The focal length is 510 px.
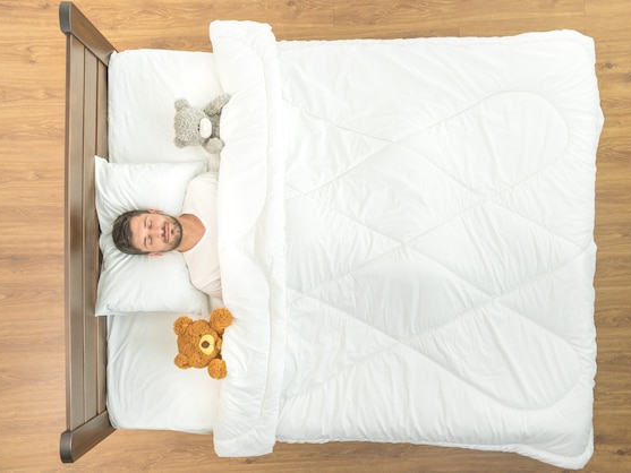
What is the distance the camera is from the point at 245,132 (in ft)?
4.41

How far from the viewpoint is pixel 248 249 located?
1.32 m

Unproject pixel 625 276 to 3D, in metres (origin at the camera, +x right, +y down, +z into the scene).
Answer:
(1.05, 0.14, 1.68)

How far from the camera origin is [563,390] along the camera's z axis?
1306mm

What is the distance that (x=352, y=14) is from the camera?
1791 mm

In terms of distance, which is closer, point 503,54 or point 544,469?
point 503,54

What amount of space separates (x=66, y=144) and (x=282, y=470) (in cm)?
123

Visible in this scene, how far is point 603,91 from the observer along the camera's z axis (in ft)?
5.64

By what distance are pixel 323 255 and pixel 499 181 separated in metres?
0.50

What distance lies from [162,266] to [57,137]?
758mm

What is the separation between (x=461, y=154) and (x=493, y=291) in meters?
0.37

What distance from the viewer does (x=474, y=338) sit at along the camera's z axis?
4.29 ft

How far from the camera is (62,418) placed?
1.79 meters

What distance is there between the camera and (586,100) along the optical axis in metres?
1.35

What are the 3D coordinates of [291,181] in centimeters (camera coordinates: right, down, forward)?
(-6, -15, 135)

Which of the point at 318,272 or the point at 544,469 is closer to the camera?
the point at 318,272

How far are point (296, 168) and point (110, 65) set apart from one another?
0.66 metres

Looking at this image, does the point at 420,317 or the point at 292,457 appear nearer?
the point at 420,317

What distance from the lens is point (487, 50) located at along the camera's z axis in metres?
1.40

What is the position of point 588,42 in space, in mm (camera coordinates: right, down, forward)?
(771, -548, 1409)

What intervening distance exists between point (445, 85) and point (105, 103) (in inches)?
38.8
